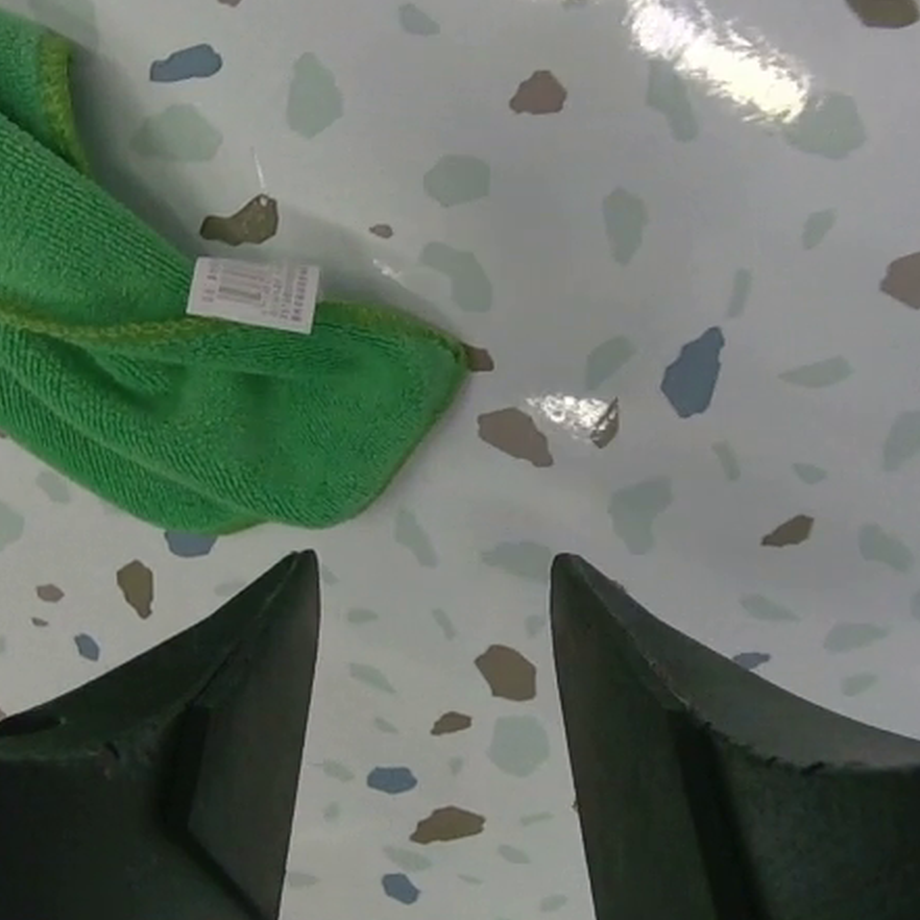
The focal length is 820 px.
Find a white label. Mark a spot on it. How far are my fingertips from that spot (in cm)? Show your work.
Where the fingertips would meet: pixel (432, 574), depth ≈ 14.9 cm
White label: pixel (253, 293), depth ≈ 16.3 cm
Ahead = object depth − fingertip depth = 16.3 − 14.9 = 1.4 cm
Right of the fingertips ≈ -3.6 cm
Down from the fingertips ≈ -5.4 cm
Straight-line distance = √(ahead² + right² + down²) = √(1.4² + (-3.6)² + (-5.4)²) = 6.6 cm
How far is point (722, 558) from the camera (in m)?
0.209
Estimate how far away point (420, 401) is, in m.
0.189
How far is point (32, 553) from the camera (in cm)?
23.5
